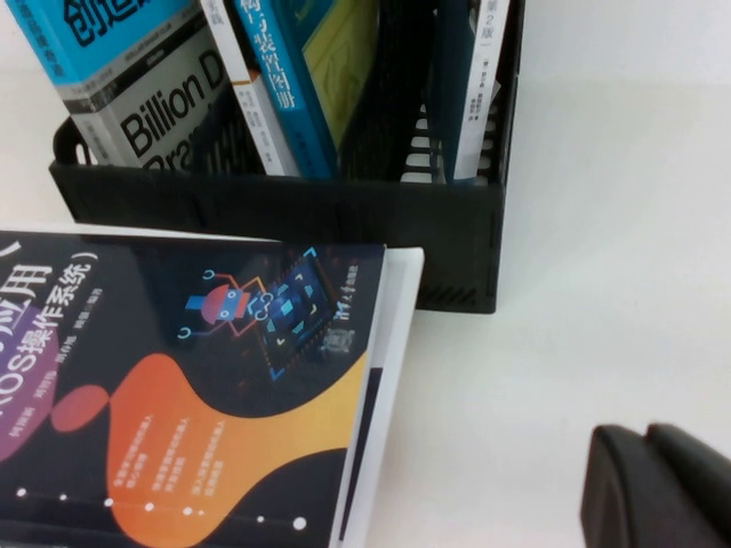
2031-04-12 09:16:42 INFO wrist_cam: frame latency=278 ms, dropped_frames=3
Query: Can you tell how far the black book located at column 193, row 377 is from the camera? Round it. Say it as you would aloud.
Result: Twelve inches.
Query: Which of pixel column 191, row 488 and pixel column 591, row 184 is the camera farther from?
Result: Pixel column 591, row 184.
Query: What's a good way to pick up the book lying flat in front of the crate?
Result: Grip it by the edge, keeping it closed.
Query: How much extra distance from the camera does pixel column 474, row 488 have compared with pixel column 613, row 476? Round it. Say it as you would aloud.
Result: Nine inches.
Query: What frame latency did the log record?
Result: 278 ms
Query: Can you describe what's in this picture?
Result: Several books stand in a black plastic crate on a white surface, with a dark, colorful Chinese-language book about a robot operating system lying in front and a dark gripper tip at the lower right.
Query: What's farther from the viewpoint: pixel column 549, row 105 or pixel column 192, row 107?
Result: Pixel column 549, row 105.
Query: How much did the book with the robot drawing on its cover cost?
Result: The photo doesn't show a readable price, so I can't tell what it cost.
